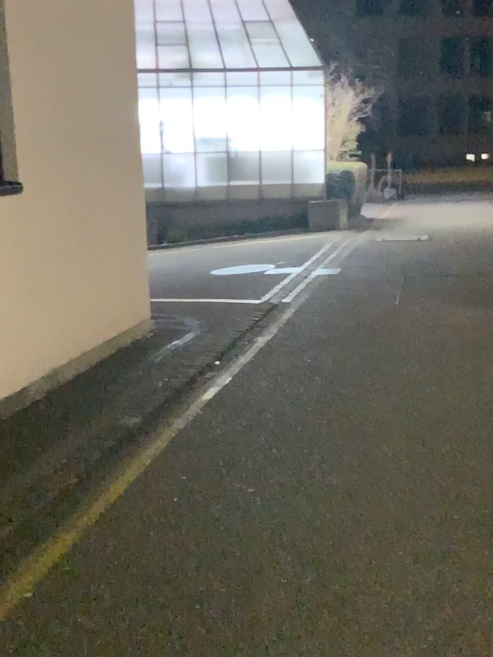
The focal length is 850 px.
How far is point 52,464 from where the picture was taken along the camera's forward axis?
4.28m

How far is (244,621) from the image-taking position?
2.82 meters

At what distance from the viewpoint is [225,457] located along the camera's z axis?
14.3 ft

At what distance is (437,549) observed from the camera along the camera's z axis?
323cm

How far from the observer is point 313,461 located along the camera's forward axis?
4.24 metres

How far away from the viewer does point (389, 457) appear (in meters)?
4.24

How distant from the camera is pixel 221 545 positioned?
3373 millimetres

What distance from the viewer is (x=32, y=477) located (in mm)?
4125

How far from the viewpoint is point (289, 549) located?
331cm
